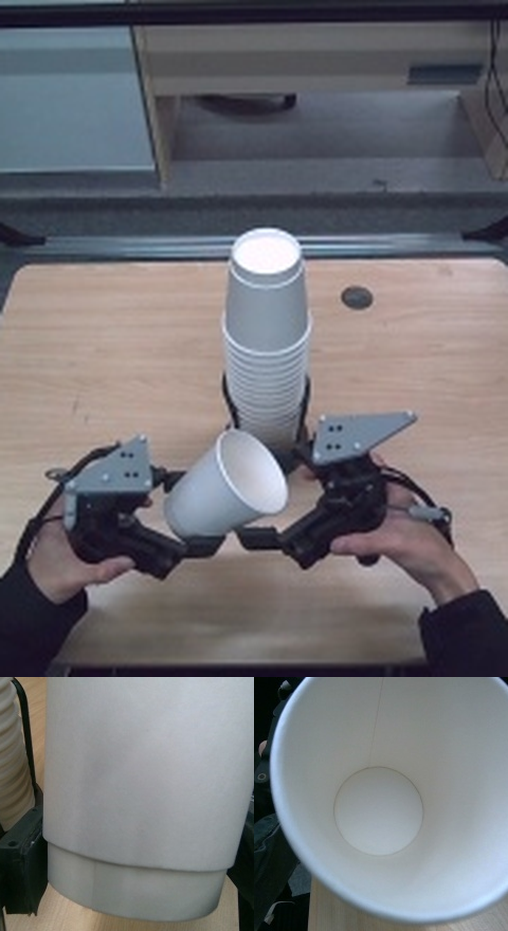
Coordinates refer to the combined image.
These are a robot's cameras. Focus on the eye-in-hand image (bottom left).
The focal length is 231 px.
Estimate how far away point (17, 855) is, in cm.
6.7
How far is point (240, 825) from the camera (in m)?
0.067
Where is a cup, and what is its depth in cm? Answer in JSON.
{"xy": [150, 783], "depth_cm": 5.5}
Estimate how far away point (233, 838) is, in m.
0.065
